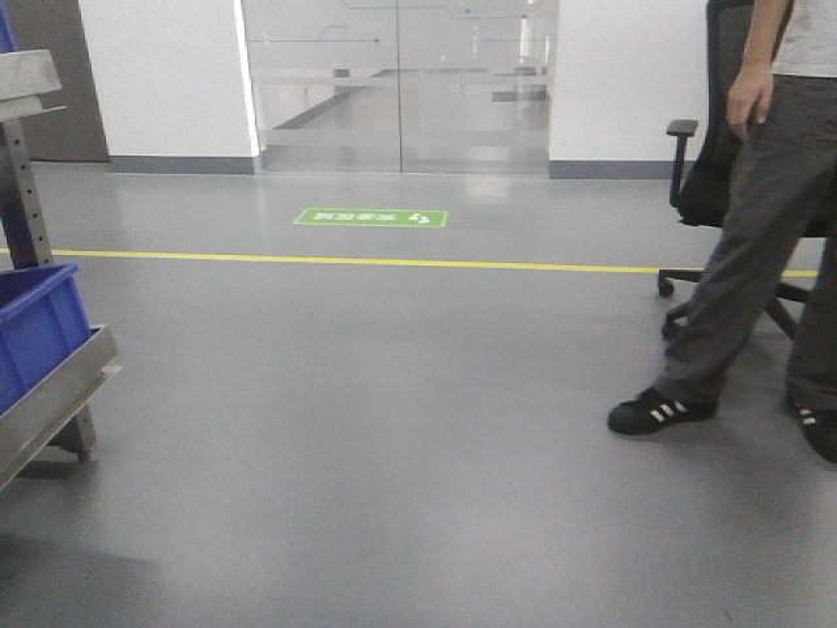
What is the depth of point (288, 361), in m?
1.936
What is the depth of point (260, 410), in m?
1.723
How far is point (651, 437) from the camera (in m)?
1.561
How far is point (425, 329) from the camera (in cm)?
210.6
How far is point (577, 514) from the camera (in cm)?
134.4
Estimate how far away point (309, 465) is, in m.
1.492
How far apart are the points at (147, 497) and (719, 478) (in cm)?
125.6
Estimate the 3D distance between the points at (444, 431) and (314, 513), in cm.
40.4
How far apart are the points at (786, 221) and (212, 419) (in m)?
1.460
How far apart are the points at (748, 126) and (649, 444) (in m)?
0.749
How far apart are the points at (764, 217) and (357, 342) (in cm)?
118.1
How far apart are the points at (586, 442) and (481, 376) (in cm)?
39.0
